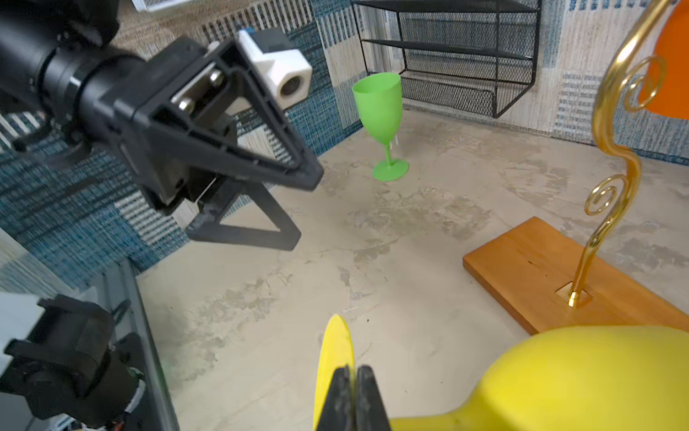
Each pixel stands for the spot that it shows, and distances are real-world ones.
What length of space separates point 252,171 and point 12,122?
0.576 metres

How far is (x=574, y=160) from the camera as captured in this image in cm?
50.7

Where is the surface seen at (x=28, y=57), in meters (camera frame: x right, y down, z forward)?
(-0.159, -0.075, 0.160)

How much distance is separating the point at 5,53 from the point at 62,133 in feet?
0.135

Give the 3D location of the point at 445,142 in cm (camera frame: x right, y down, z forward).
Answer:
(21.5, -14.5, 64.8)

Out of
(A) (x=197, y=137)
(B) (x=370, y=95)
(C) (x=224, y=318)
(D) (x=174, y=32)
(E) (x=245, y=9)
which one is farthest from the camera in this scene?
(E) (x=245, y=9)

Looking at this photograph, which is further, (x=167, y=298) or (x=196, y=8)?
(x=196, y=8)

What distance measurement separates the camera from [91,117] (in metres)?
0.164

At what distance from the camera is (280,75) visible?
22.5 cm

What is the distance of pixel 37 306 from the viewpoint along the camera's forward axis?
31.3cm

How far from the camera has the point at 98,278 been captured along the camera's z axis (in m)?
0.610

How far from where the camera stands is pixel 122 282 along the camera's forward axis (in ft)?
1.907

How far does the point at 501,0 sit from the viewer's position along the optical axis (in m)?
0.446

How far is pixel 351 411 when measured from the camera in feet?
0.258

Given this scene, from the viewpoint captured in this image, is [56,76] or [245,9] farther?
[245,9]

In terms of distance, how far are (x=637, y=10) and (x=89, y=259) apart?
38.67 inches

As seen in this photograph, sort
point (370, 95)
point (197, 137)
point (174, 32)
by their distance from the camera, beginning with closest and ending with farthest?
point (197, 137)
point (370, 95)
point (174, 32)

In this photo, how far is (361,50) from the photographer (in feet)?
2.633

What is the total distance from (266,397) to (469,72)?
65.9 cm

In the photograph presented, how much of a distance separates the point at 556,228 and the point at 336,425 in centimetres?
45.3

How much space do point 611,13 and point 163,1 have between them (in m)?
0.680

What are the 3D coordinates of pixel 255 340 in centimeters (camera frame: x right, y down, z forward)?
(-11.8, 15.5, 41.5)

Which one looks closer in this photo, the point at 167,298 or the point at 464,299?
the point at 464,299
